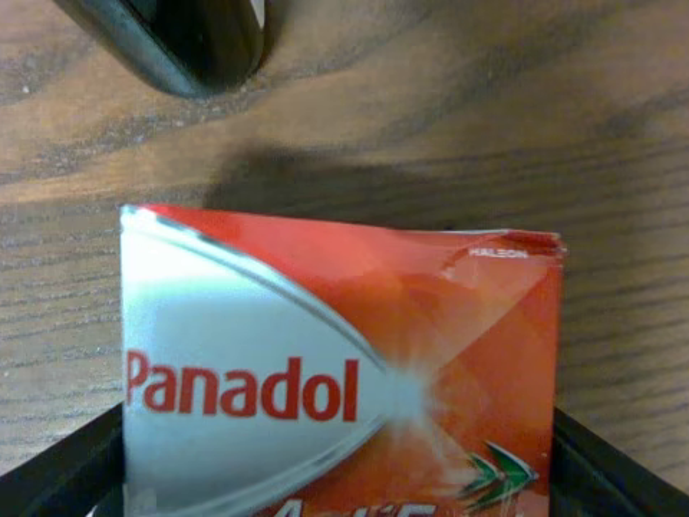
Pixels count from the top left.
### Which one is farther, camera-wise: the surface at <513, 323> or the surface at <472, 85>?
The surface at <472, 85>

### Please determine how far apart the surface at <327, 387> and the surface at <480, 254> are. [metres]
0.030 meters

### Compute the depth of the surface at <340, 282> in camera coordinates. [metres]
0.069 meters

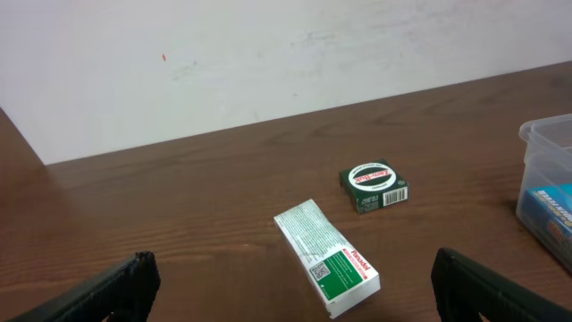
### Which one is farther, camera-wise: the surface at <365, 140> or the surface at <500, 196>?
The surface at <365, 140>

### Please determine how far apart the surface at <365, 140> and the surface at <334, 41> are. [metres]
0.205 meters

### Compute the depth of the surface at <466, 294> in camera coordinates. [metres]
0.077 meters

